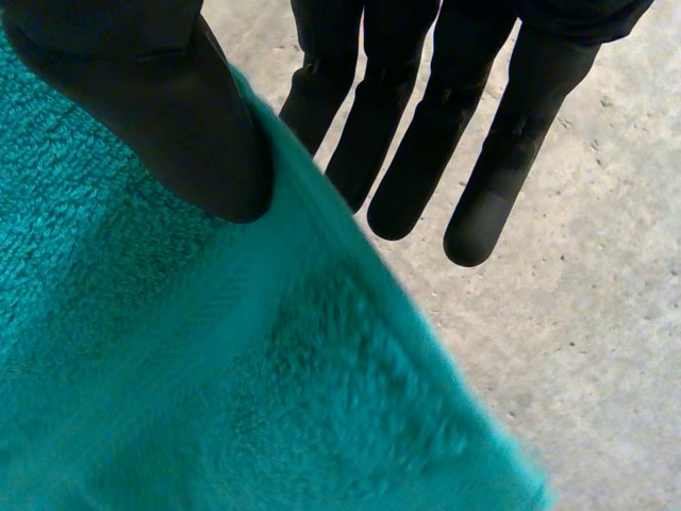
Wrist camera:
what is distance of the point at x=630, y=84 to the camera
About 56.6 centimeters.
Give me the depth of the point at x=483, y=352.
That's 65.7 centimeters.
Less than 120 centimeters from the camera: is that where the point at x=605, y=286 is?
Yes.
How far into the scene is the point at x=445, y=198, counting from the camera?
Roughly 62.8 centimeters from the viewpoint.
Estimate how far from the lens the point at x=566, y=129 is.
Estimated at 58.7 centimeters.
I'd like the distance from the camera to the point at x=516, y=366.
It's roughly 65.1 centimeters from the lens.
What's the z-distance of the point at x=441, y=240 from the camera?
It's 63.9 centimeters away.
